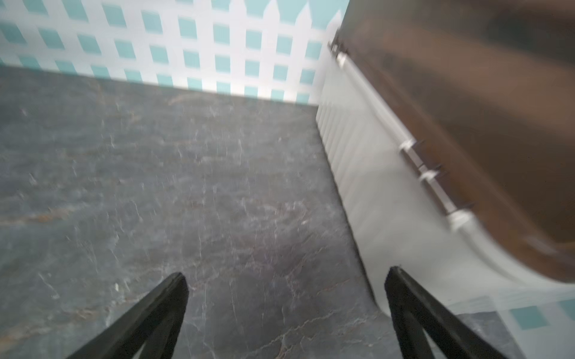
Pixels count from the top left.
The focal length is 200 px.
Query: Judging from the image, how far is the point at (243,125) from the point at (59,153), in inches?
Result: 9.6 in
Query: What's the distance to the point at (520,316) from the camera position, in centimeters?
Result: Depth: 22.0 cm.
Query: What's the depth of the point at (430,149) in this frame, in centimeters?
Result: I'd estimate 13.6 cm.
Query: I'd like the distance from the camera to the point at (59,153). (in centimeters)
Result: Around 25.5 cm.
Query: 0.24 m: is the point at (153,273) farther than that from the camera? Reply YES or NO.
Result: NO
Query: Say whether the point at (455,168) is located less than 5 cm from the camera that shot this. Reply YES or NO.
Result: NO
